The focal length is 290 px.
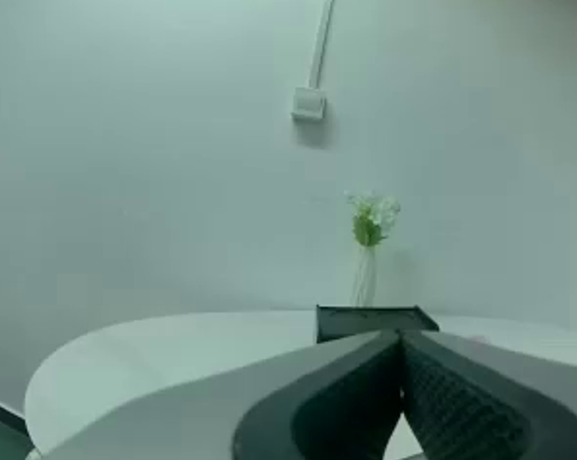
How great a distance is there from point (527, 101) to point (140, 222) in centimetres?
135.6

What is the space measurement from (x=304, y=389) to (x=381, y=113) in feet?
2.858

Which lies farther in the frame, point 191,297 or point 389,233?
point 191,297

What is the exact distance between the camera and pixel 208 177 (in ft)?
2.880

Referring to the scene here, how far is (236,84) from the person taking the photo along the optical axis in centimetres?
85.3

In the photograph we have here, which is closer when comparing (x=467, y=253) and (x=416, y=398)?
(x=416, y=398)

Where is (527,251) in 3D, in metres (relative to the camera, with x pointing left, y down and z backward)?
(-0.795, 0.104, -0.782)

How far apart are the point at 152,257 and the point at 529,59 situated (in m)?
1.477

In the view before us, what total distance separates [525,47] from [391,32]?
0.561 meters

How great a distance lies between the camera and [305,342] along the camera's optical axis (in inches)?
26.18

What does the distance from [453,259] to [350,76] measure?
2.178 feet

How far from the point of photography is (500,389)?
58mm

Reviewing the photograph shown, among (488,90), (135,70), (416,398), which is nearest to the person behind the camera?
(416,398)

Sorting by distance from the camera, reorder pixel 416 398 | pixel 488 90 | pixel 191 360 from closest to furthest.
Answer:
pixel 416 398 < pixel 191 360 < pixel 488 90

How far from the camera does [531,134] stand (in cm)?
74.9

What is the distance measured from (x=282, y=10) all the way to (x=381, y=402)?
1054mm

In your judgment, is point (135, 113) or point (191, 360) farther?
point (135, 113)

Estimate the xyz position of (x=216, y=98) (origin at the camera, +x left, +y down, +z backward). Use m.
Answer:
(0.232, -0.383, -0.861)

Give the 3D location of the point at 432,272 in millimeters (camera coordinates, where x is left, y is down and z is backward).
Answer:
(-426, 143, -824)

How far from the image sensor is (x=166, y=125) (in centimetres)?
88.5

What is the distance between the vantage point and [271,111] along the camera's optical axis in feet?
2.774

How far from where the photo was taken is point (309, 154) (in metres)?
0.841

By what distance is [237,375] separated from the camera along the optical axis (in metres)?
0.092
